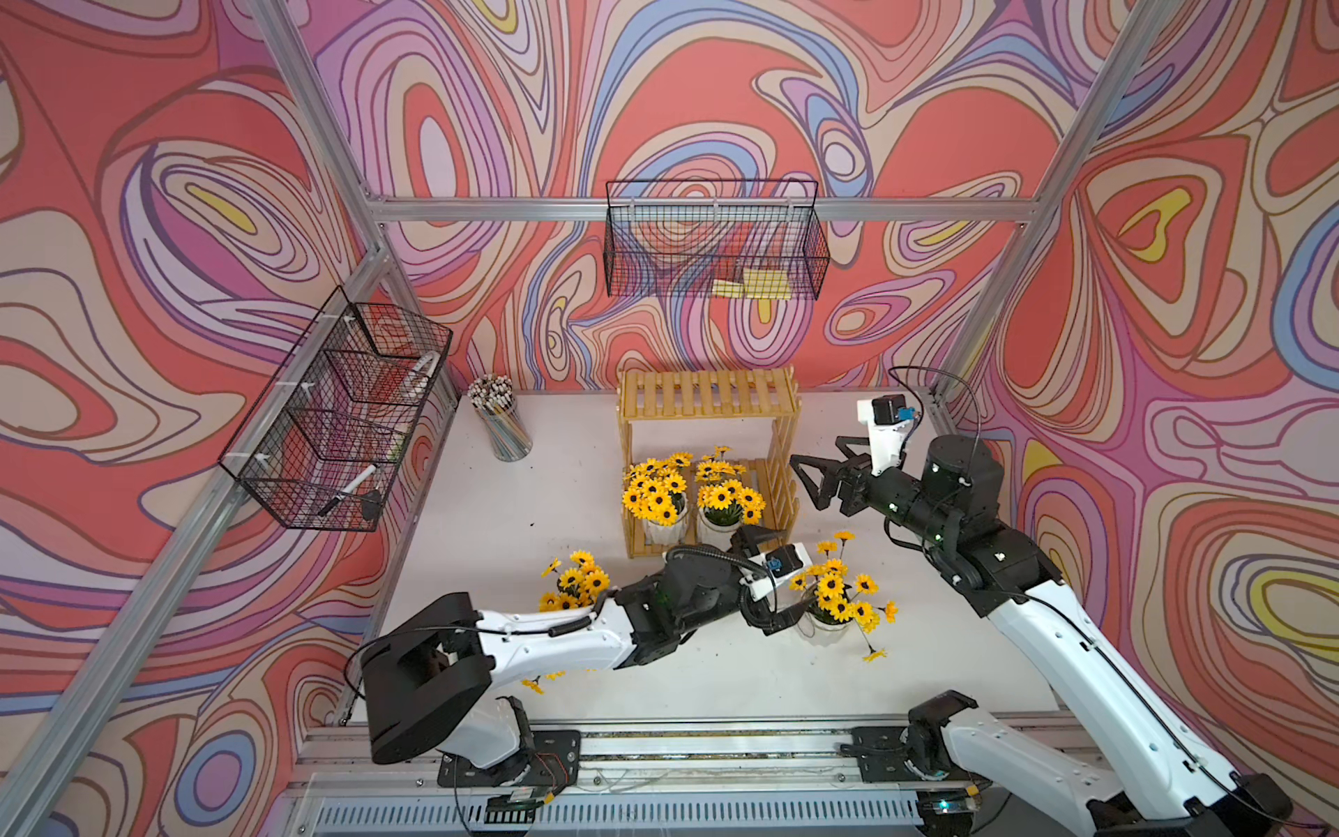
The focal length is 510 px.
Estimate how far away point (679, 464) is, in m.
0.862
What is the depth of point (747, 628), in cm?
87.3
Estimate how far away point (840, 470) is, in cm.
60.0
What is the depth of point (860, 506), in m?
0.630
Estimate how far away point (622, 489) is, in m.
0.853
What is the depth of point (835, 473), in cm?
59.6
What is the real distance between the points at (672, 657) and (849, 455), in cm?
43.6
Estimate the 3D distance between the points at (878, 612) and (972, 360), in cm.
69.2
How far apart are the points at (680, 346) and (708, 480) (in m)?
0.429
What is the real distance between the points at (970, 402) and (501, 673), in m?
1.138
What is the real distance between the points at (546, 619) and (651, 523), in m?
0.403
